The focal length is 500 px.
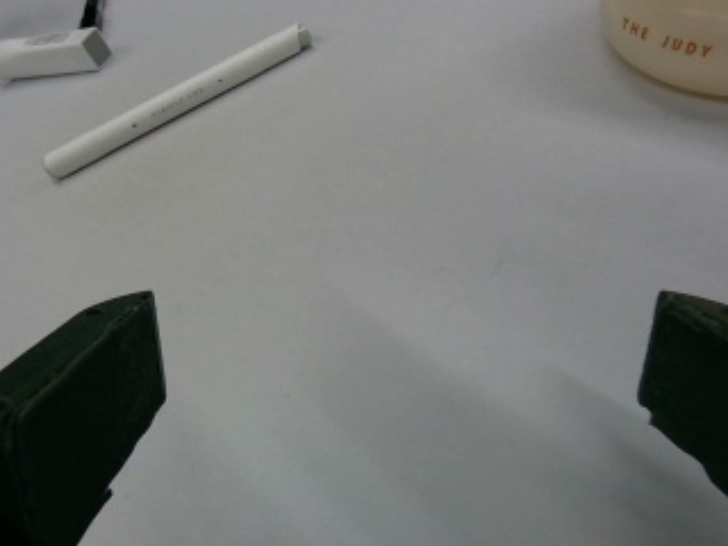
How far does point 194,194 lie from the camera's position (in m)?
0.206

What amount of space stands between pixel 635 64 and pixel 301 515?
0.180 metres

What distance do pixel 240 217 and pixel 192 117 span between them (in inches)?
3.45

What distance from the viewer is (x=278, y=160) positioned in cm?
20.4

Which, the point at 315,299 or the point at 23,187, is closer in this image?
the point at 315,299

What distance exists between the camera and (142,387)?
0.266 feet

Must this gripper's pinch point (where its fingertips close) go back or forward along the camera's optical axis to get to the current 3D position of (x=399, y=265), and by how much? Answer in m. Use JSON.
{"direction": "forward", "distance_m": 0.044}

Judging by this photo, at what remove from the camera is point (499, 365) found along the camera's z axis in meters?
0.129

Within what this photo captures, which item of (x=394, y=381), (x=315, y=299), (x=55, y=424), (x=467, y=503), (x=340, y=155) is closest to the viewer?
(x=55, y=424)

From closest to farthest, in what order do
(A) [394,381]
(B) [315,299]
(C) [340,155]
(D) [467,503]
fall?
(D) [467,503]
(A) [394,381]
(B) [315,299]
(C) [340,155]

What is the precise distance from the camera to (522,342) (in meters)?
0.131

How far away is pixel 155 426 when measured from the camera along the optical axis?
0.142 m

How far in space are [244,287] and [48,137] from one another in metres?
0.189

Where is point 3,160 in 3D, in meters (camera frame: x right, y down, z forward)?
(-0.201, -0.063, 0.270)

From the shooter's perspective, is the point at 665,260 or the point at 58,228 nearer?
the point at 665,260

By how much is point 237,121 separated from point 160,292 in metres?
0.096

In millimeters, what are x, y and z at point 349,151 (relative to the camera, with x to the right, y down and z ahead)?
(-6, -48, 196)

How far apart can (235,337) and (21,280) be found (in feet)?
0.369

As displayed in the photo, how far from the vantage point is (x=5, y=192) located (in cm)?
24.7

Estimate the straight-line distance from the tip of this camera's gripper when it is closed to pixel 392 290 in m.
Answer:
0.039

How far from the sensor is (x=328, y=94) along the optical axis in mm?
225

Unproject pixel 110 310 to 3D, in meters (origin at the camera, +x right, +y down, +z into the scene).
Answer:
(-0.041, 0.006, 0.079)

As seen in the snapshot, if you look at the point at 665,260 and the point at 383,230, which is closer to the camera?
the point at 665,260

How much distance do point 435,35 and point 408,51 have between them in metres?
0.015

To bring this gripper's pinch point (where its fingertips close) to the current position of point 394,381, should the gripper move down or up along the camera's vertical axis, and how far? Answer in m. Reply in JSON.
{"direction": "down", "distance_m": 0.023}

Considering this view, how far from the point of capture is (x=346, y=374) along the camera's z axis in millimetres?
138

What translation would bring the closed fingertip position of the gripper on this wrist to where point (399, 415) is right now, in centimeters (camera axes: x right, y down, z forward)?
(0.2, 3.0, 1.5)
